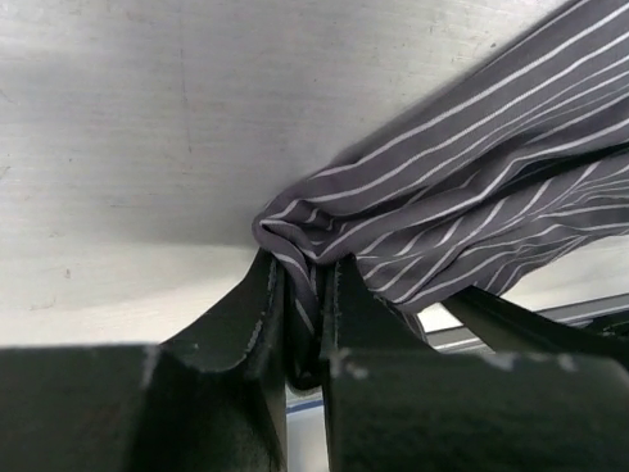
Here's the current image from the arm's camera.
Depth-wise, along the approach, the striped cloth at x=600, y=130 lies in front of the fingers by 2 cm.
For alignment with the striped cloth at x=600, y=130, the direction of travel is right.
